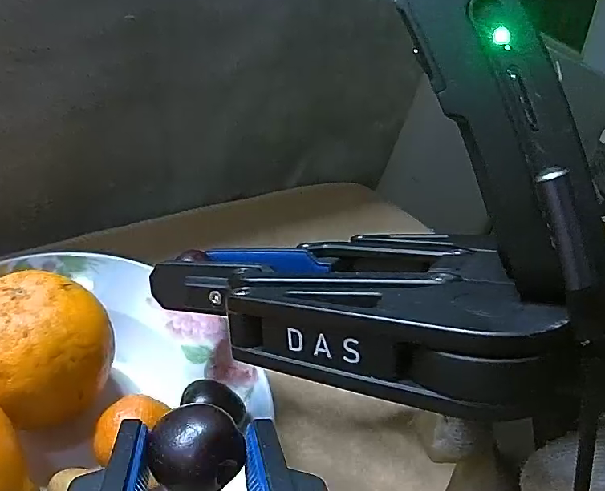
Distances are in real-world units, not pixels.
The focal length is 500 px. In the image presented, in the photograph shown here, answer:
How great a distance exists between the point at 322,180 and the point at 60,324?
0.876ft

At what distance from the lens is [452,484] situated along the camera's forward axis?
0.148 metres

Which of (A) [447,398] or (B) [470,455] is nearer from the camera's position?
(A) [447,398]

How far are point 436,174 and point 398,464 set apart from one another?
355 millimetres

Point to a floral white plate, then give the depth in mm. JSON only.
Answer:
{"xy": [160, 336], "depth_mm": 223}

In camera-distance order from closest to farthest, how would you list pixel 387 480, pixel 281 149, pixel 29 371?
pixel 29 371, pixel 387 480, pixel 281 149

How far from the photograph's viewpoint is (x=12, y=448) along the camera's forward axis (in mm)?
112

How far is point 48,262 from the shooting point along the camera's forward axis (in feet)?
0.739

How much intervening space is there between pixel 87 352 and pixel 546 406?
0.152 meters

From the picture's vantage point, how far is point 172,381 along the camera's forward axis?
0.210m

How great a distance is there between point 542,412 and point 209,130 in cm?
24.7

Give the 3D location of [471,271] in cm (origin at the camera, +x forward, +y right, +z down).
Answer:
(13.1, 4.7, 0.6)

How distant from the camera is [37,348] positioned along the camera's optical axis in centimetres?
15.1

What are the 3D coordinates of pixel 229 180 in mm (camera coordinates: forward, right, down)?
(328, -48, -44)

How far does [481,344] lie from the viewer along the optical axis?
0.091 metres

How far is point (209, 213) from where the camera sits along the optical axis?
0.323m

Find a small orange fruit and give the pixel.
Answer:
[123,420]

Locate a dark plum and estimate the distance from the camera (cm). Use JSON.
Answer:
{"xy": [197, 450], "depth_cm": 10.2}

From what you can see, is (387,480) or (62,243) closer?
(387,480)

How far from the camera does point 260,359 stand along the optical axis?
0.409 feet
